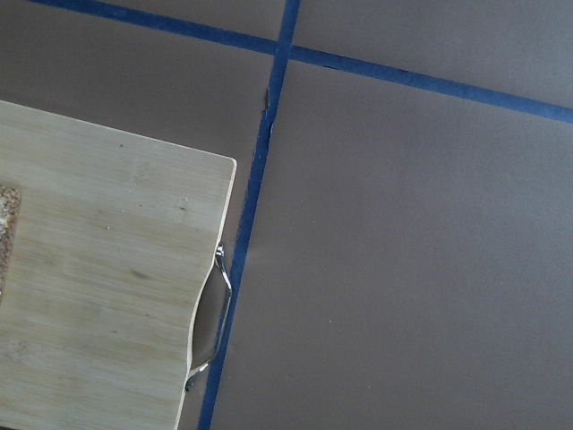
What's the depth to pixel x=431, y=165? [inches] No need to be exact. 12
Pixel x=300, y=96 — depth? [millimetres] 309
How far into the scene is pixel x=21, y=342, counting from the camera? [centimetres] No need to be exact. 30
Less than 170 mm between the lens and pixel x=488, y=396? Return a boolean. False
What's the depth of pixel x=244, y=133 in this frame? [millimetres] 311
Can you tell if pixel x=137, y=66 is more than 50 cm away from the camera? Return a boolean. False
